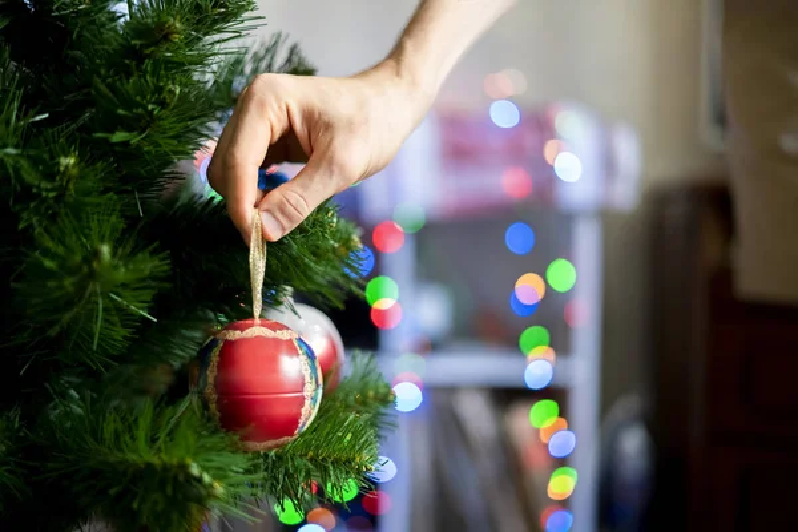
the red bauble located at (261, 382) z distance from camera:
61.9 cm
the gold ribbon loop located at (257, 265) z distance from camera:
65.5 cm
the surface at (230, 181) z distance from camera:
65.0 cm
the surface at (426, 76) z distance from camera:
76.8 cm
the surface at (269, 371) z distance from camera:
62.2 cm
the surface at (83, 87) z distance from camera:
65.8 cm
